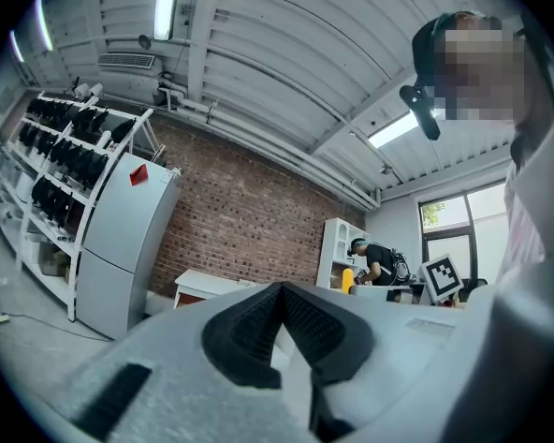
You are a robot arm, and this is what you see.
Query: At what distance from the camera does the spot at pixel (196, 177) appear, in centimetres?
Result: 163.3 centimetres
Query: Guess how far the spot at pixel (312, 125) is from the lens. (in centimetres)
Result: 176.1 centimetres
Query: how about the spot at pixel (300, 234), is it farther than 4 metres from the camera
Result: no
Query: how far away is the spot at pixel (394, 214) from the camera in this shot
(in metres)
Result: 2.394 metres
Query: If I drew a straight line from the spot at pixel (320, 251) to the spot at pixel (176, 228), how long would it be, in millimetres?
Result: 2096 millimetres
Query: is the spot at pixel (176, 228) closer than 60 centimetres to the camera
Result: no
